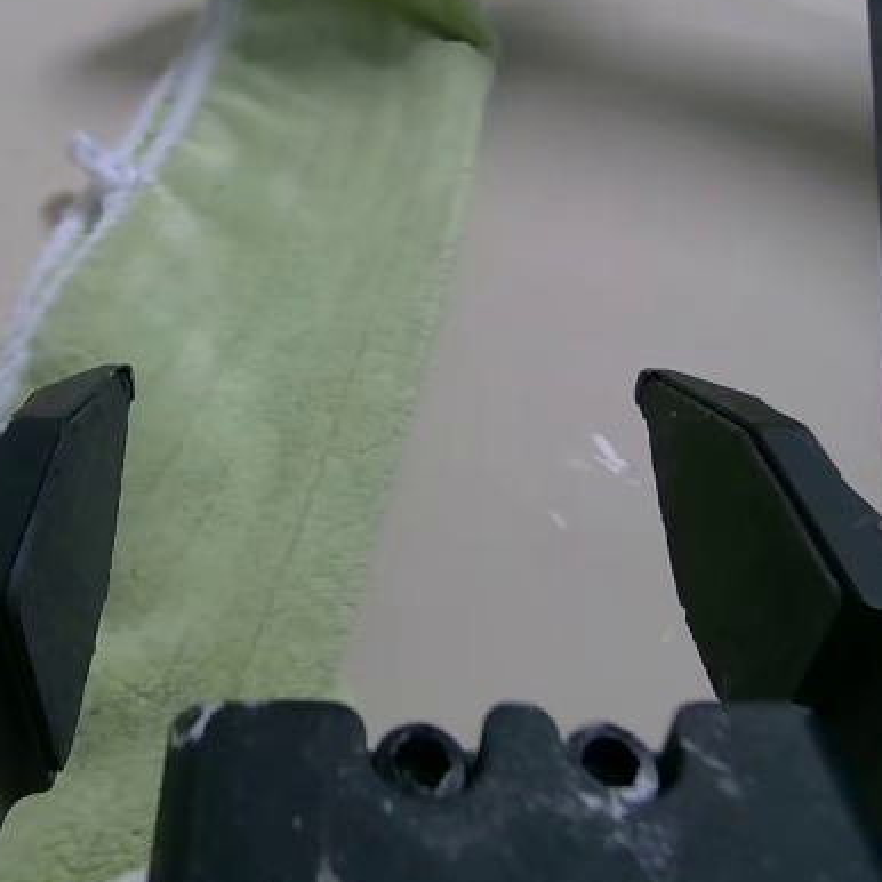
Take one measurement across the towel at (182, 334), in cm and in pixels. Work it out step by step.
True span ≈ 12.0 cm
Edges: (25, 291), (412, 398)
Span in pixels = √((412 − 25)² + (398 − 291)²) = 402 px
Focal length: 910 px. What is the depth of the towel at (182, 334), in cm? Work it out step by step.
Depth = focal length × true span / span in pixels = 910 × 12.0 / 402 = 27.2 cm
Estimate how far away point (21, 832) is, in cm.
17.3
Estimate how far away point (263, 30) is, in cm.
36.4
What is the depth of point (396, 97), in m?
0.34
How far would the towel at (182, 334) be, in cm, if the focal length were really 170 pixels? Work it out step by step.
Depth = focal length × true span / span in pixels = 170 × 12.0 / 402 = 5.1 cm
